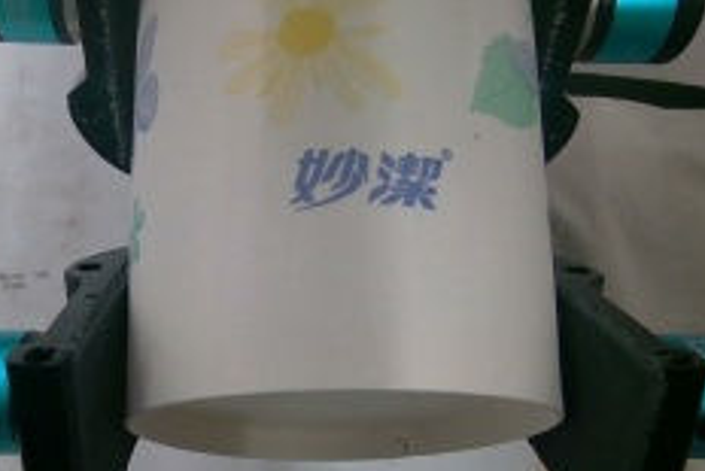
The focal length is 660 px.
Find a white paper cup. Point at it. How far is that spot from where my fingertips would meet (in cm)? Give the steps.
Where the fingertips would meet: pixel (324, 332), depth ~ 11.4 cm
White paper cup: pixel (341, 281), depth ~ 6.4 cm
Ahead = object depth - fingertip depth = 6.4 - 11.4 = -5.0 cm
Right of the fingertips ~ -0.2 cm
Down from the fingertips ~ -0.8 cm
Straight-line distance = sqrt(ahead**2 + right**2 + down**2) = sqrt((-5.0)**2 + (-0.2)**2 + (-0.8)**2) = 5.1 cm
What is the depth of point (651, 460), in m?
0.072
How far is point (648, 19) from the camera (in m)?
0.096
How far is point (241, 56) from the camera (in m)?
0.072
